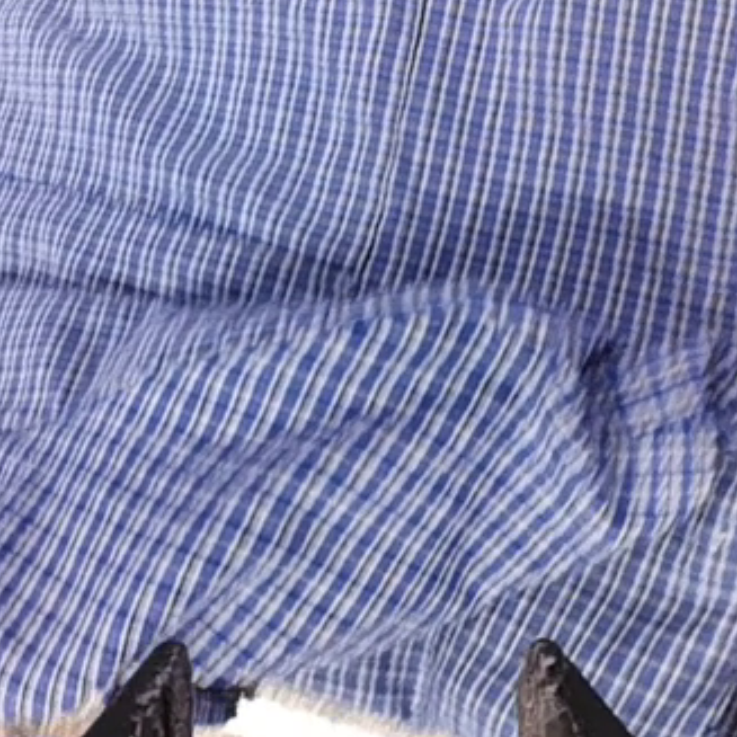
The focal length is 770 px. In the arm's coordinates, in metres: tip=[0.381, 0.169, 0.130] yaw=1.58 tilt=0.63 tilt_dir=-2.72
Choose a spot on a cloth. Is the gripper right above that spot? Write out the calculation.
Cloth: at (307, 222)
Spot straight below the gripper: (454, 554)
Error right in the image ~ -0.049 m
Error up in the image ~ 0.087 m
Image right, in the arm's axes = (cos(yaw), sin(yaw)) = (cos(1.58), sin(1.58)) = (-0.009, 1.000)
Image up, in the arm's axes = (-sin(yaw), cos(yaw)) = (-1.000, -0.009)
Move = error right * image right + error up * image up = -0.049 * (-0.009, 1.000) + 0.087 * (-1.000, -0.009) = (-0.087, -0.050) m
New position = tip + move = (0.381, 0.169) + (-0.087, -0.050) = (0.294, 0.119) m
Distance to move = sqrt((-0.087)**2 + (-0.050)**2) = 0.100 m
Lined up (within 0.02 m)? 0.100 >= 0.02, so no
